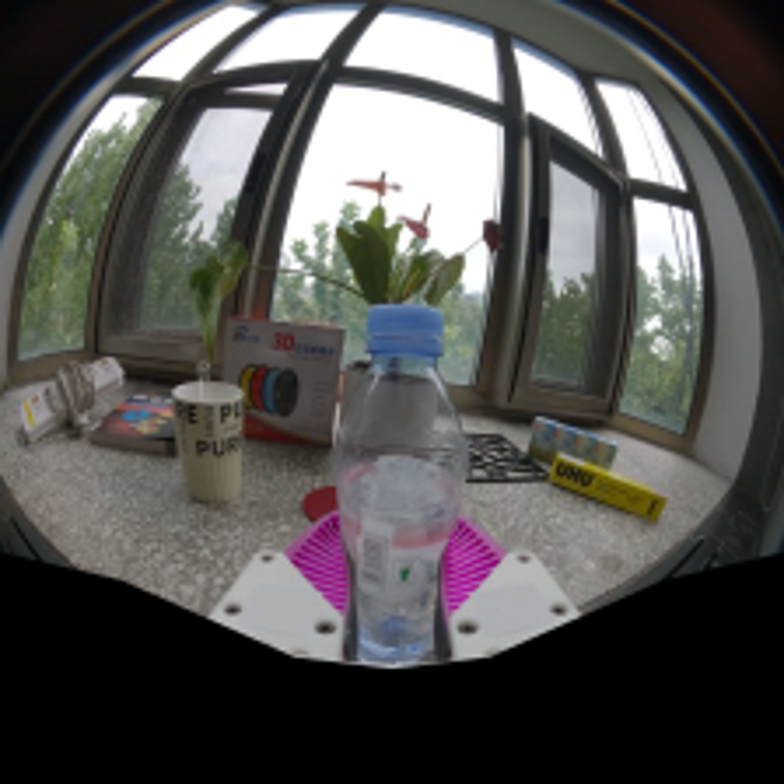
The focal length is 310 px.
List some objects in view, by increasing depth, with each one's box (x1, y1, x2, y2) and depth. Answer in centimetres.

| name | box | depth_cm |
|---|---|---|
| white power strip | [448, 553, 581, 662] | 6.8 |
| white power strip | [210, 550, 343, 662] | 6.9 |
| white paper cup | [172, 382, 242, 504] | 27.5 |
| red round object | [301, 486, 340, 522] | 36.2 |
| green potted plant | [189, 242, 248, 382] | 40.5 |
| green potted plant | [276, 172, 500, 399] | 43.9 |
| yellow glue box | [550, 455, 665, 522] | 45.6 |
| red round object | [248, 364, 270, 413] | 48.6 |
| 3D filament box | [224, 318, 343, 444] | 49.2 |
| black plastic grid | [466, 434, 546, 483] | 57.6 |
| small blue box | [528, 416, 616, 469] | 59.7 |

